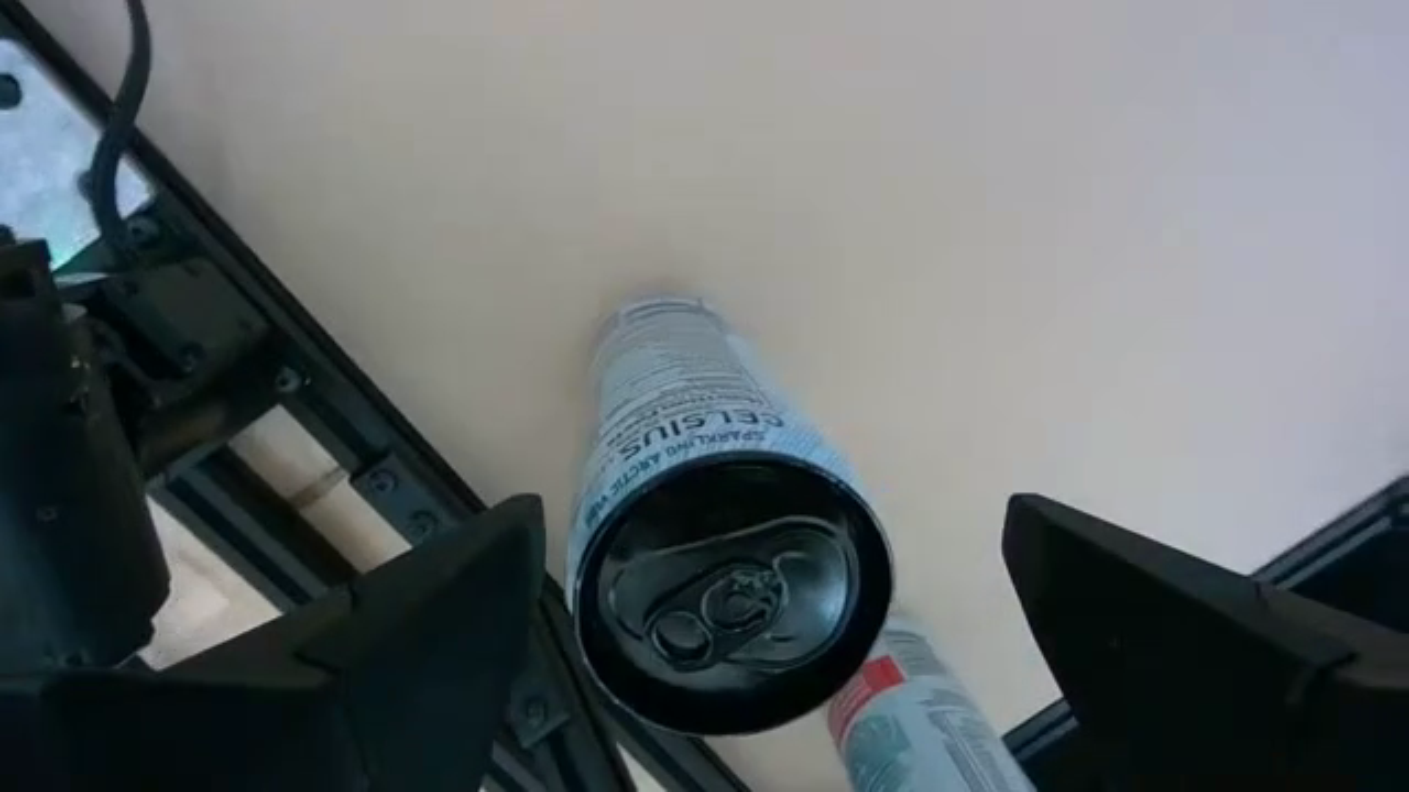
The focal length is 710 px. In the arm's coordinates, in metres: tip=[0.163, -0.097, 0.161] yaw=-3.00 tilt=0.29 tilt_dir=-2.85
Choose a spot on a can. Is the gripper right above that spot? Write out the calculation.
Can: pixel (727, 546)
Going straight down, the gripper lands at: (770, 518)
Offset right in the image ≈ -0.007 m
Offset up in the image ≈ -0.005 m
Image right, in the arm's axes = (cos(yaw), sin(yaw)) = (cos(-3.00), sin(-3.00)) = (-0.990, -0.141)
Image up, in the arm's axes = (-sin(yaw), cos(yaw)) = (0.141, -0.990)
Move = offset right × image right + offset up × image up = -0.007 × (-0.990, -0.141) + (-0.005) × (0.141, -0.990) = (0.006, 0.006) m
Goal = tip + move = (0.163, -0.097) + (0.006, 0.006) = (0.169, -0.091) m
Distance to move = √(0.006² + 0.006²) = 0.008 m
Lined up (within 0.02 m)? 0.008 < 0.02, so yes
